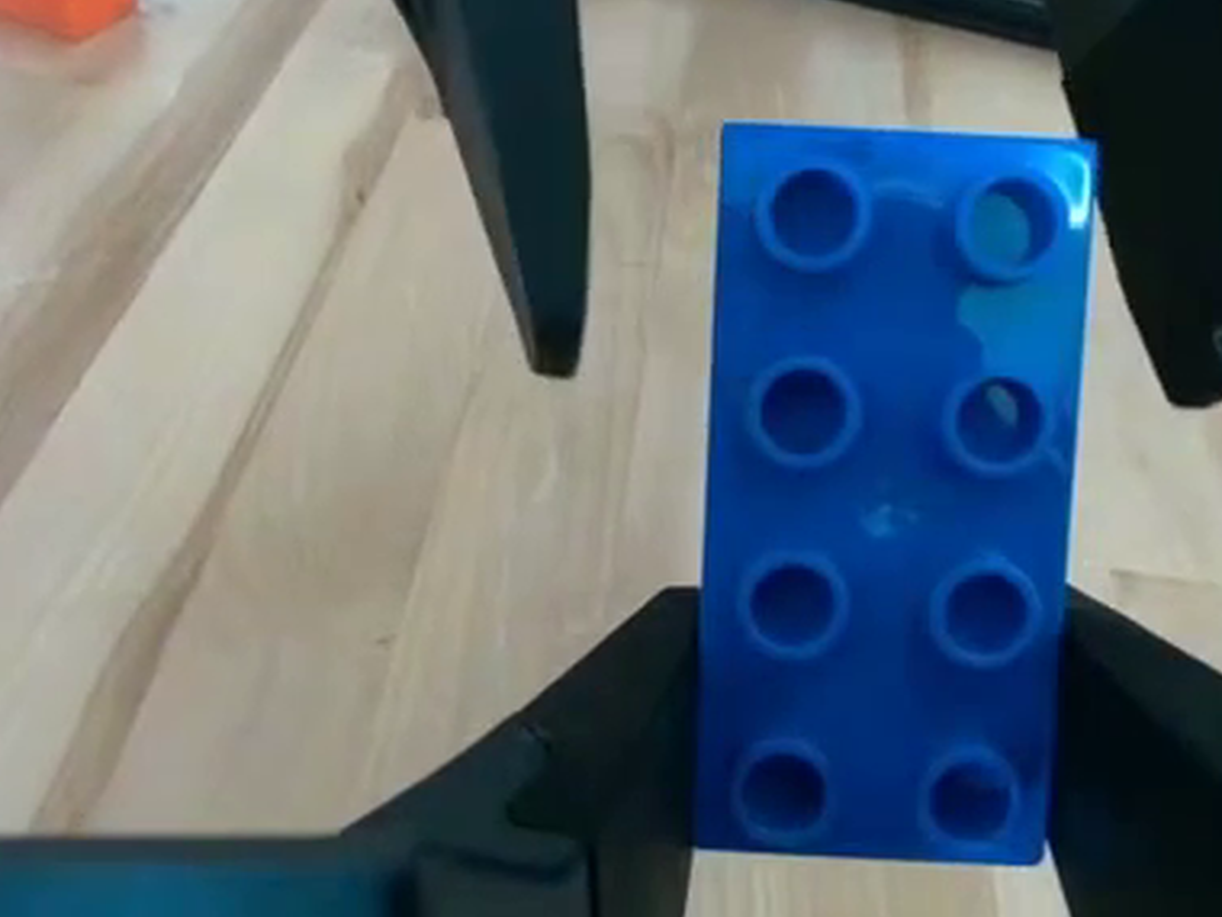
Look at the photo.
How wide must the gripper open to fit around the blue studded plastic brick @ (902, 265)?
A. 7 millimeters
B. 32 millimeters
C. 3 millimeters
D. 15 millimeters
B
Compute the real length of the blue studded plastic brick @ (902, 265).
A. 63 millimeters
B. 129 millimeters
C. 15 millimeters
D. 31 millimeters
A
